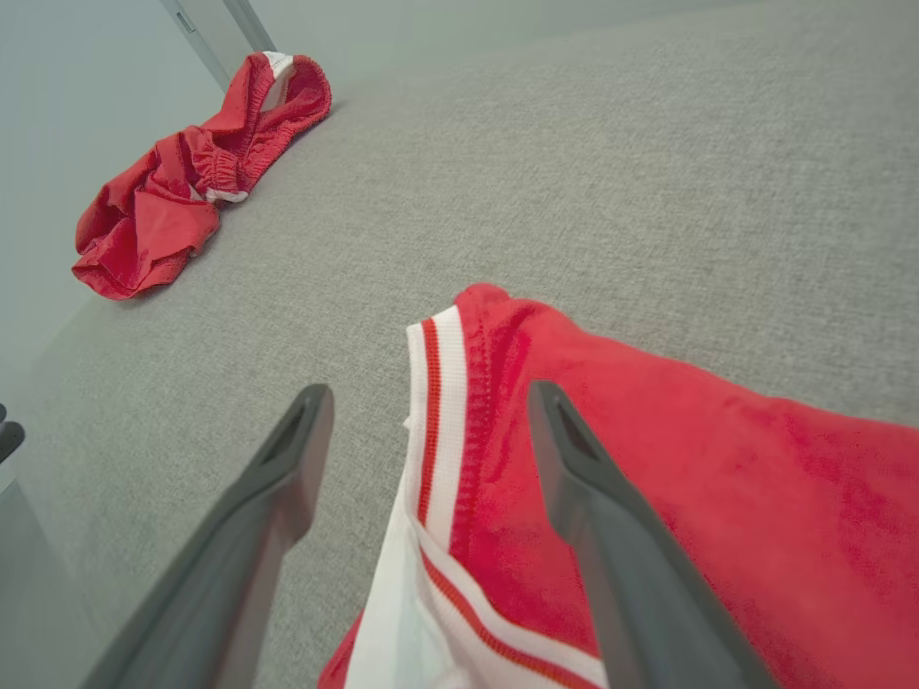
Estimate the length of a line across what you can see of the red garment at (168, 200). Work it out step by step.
Physical span ≈ 25.5 cm
Edge pixels: (90, 285), (302, 56)
Apparent span = sqrt((302 - 90)^2 + (285 - 56)^2) = 312 px
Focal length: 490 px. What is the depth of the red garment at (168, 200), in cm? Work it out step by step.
Depth = focal length * physical span / apparent span = 490 * 25.5 / 312 = 40.0 cm
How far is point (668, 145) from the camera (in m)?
0.204
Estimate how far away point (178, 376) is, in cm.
27.6
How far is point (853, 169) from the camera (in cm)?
15.8
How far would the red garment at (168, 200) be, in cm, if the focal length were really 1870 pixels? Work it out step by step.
Depth = focal length * physical span / apparent span = 1870 * 25.5 / 312 = 152.8 cm
